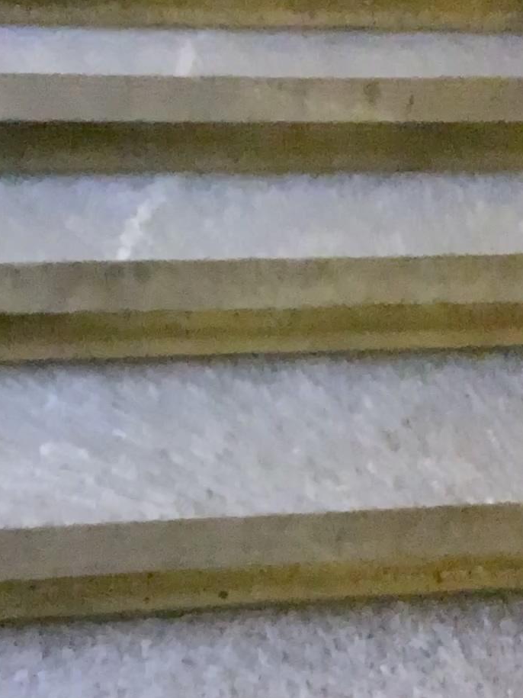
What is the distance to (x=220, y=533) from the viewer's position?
127cm

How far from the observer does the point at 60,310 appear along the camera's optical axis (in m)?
1.51

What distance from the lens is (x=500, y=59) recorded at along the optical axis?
198cm

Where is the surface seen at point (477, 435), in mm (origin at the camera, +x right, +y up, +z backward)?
(248, -100, -1435)

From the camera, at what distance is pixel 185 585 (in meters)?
1.34

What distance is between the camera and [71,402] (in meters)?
1.43

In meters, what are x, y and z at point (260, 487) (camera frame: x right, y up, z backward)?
(0.00, -0.15, -1.30)

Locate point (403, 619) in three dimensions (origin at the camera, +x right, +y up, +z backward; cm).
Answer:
(15, -29, -136)

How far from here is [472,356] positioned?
163 centimetres

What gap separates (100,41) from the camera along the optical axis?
6.00 feet

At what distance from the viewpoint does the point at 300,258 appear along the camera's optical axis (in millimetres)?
1518

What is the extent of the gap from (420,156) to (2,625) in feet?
3.13

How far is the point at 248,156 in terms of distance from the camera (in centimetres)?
179
